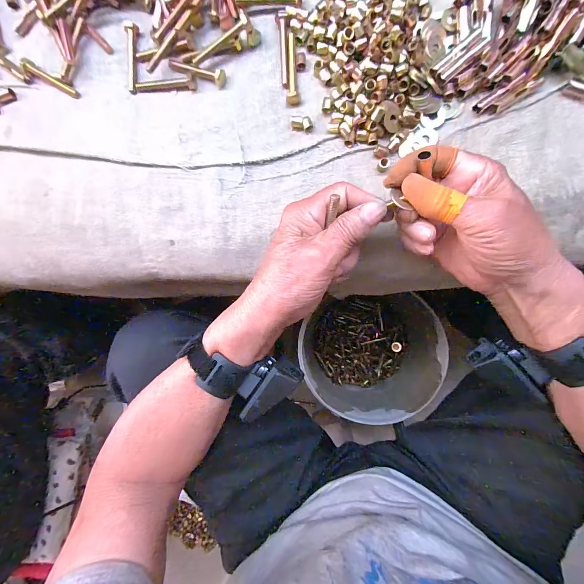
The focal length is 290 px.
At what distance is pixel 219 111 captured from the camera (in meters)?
0.296

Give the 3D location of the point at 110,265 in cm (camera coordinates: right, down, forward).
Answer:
(-18.8, -2.7, 30.2)

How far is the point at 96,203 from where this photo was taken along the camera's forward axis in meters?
0.297

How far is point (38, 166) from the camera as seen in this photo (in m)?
0.310

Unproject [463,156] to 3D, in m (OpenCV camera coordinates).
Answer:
(0.120, -0.095, 0.204)

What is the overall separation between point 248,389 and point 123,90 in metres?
0.340

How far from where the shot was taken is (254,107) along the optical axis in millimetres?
293

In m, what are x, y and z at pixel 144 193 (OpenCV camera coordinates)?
(-0.148, -0.099, 0.293)

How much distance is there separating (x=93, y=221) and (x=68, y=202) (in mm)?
37

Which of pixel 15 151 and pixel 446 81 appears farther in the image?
pixel 15 151

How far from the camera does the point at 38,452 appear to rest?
52.6cm

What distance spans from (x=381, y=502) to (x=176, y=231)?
355 mm

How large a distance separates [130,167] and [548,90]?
0.392 m

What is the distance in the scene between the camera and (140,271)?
0.998ft

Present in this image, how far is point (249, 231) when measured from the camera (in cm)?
28.8

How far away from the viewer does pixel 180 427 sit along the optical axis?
0.246 m

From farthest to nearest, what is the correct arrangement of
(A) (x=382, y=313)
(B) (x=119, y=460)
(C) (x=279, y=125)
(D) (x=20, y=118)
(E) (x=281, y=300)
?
(A) (x=382, y=313)
(D) (x=20, y=118)
(C) (x=279, y=125)
(B) (x=119, y=460)
(E) (x=281, y=300)

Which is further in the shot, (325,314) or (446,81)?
(325,314)

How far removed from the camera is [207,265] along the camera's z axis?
0.971 feet

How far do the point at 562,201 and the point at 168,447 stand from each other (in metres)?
0.393

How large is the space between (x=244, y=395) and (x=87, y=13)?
1.404 feet

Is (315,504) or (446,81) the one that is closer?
(446,81)

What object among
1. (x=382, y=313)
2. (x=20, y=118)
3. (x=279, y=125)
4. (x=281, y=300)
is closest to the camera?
(x=281, y=300)
